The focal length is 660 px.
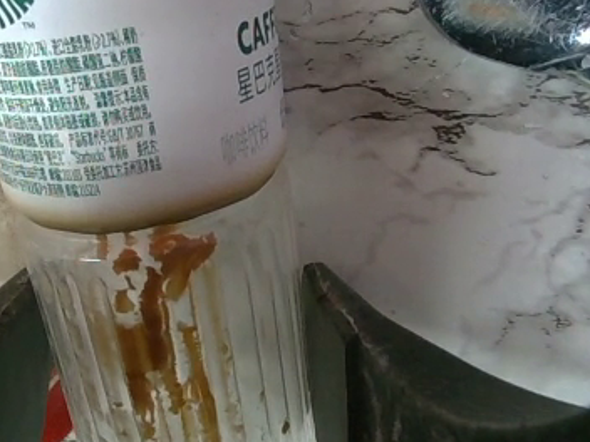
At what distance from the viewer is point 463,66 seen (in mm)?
124

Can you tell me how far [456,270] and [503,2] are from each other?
57 millimetres

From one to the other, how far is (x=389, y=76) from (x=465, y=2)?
2.1 centimetres

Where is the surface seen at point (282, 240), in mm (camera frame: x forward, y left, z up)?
(119, 3, -3)

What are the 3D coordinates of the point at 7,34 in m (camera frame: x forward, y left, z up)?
(0.088, 0.041, 0.027)

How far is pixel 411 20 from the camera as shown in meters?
0.123

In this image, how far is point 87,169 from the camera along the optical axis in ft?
0.314

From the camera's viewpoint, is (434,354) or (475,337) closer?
(434,354)

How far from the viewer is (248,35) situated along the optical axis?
0.325 ft

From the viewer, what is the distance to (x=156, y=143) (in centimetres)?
9.6

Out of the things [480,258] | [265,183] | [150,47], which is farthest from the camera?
[480,258]

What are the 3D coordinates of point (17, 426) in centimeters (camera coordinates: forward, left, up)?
(10.2, 4.5, -3.3)

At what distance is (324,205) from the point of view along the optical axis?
145 mm

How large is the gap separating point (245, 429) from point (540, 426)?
0.277 feet

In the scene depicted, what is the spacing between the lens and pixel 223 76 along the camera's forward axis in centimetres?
9.7

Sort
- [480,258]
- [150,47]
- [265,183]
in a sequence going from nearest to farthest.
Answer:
[150,47] < [265,183] < [480,258]

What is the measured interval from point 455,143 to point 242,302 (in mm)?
53

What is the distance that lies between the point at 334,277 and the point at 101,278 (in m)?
0.049

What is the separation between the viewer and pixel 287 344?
0.408ft

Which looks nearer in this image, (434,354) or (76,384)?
(434,354)

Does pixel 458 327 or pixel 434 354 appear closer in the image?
pixel 434 354

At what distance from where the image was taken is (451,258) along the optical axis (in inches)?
5.63
